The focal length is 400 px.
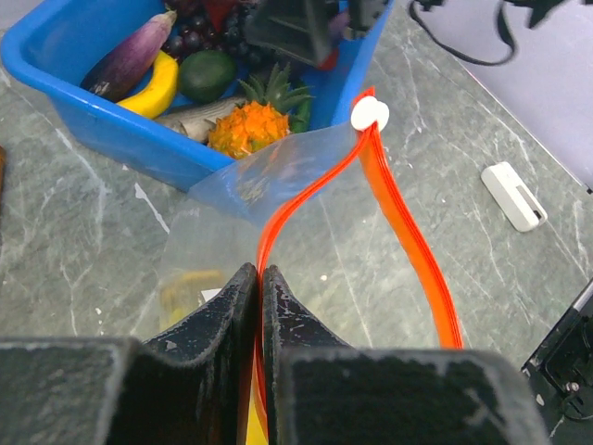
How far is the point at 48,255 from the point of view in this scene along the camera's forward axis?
381 mm

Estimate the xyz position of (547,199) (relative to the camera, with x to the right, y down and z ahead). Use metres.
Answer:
(0.385, -0.035, 0.632)

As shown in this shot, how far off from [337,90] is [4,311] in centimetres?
40.3

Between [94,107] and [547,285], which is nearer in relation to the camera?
[94,107]

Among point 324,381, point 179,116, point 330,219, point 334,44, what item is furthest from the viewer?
point 330,219

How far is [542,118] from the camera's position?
2.382 feet

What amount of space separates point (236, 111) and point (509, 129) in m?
0.50

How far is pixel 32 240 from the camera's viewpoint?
38.3cm

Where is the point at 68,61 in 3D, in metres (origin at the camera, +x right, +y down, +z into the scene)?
(-0.236, -0.166, 0.399)

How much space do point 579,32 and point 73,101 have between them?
0.71 meters

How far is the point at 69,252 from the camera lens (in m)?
0.39

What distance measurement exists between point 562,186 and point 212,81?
0.57 m

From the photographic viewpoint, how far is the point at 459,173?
601mm

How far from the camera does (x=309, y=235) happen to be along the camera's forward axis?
0.48 meters

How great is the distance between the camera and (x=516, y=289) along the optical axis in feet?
1.76

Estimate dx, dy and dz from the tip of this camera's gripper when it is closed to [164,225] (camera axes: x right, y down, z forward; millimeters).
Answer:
(-131, -15, 282)

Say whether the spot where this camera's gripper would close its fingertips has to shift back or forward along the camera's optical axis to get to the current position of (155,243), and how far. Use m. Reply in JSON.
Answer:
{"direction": "forward", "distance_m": 0.271}

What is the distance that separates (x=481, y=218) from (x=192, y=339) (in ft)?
1.87

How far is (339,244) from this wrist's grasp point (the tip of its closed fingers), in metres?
0.34

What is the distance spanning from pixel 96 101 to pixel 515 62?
2.279 ft

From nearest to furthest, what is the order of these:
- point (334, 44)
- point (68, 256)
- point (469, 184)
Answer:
point (334, 44), point (68, 256), point (469, 184)

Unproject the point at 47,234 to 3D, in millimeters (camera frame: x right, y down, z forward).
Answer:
(-252, 12, 390)

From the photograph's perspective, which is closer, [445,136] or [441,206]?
[441,206]

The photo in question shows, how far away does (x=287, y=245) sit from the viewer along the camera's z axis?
465 millimetres

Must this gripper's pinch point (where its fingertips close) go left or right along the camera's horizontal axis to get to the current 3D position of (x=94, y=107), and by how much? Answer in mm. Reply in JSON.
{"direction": "left", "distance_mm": 155}

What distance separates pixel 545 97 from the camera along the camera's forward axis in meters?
0.71
